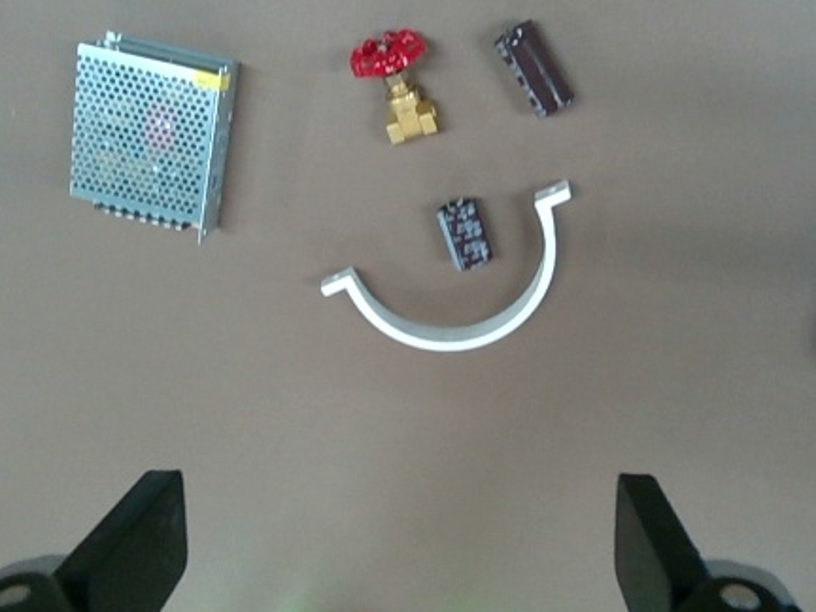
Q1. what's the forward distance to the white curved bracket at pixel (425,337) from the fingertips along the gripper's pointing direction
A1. 40.2 centimetres

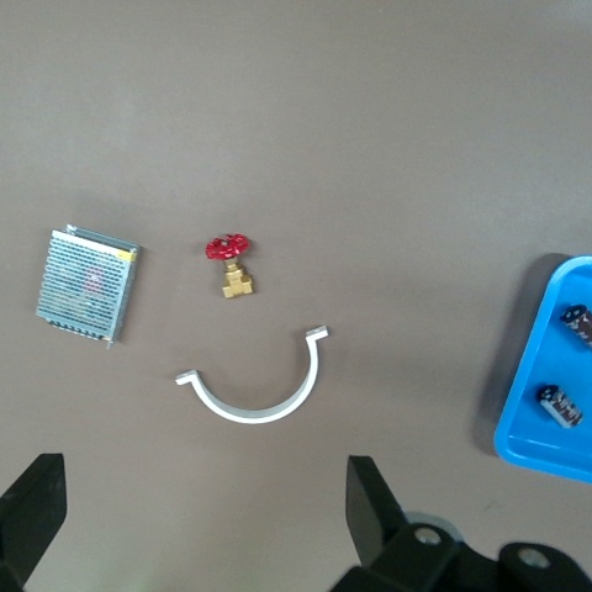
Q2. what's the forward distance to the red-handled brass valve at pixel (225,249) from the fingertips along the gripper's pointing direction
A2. 39.9 centimetres

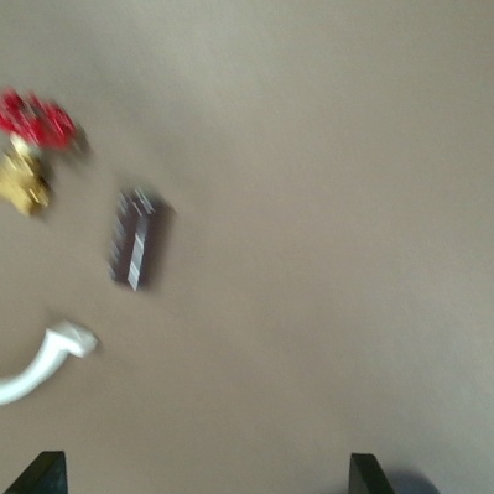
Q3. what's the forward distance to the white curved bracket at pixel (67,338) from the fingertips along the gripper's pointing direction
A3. 18.3 centimetres

